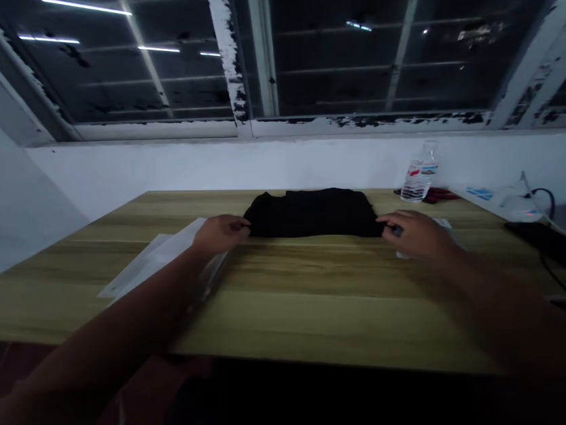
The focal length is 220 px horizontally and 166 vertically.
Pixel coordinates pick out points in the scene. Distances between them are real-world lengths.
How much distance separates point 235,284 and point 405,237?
32.2 centimetres

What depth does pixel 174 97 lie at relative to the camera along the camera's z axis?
74.3cm

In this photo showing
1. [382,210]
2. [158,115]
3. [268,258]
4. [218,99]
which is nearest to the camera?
[268,258]

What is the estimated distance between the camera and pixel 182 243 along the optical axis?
0.513 meters

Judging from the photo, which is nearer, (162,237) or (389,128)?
(162,237)

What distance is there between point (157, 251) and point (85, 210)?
73.9 cm

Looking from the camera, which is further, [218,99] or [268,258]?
[218,99]

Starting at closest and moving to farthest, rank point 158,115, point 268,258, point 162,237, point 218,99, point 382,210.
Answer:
1. point 268,258
2. point 162,237
3. point 382,210
4. point 218,99
5. point 158,115

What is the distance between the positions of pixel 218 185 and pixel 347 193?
0.455m

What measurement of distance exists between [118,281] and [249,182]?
488 mm

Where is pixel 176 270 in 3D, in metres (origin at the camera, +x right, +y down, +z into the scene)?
(-0.179, 0.127, 0.382)

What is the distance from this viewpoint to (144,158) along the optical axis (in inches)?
30.94

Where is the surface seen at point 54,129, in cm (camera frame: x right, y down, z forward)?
(-91.8, -44.4, 87.9)

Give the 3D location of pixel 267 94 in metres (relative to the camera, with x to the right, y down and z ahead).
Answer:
(-0.050, -0.496, 0.664)

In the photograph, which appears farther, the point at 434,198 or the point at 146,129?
the point at 146,129

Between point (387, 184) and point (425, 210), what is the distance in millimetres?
204

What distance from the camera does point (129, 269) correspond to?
0.463m

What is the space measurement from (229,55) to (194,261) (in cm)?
70.0

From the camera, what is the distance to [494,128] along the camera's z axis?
656 millimetres

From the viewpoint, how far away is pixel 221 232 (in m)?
0.417

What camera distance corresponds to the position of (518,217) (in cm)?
54.2

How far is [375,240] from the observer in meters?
0.506

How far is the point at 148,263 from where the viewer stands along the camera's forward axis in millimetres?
464
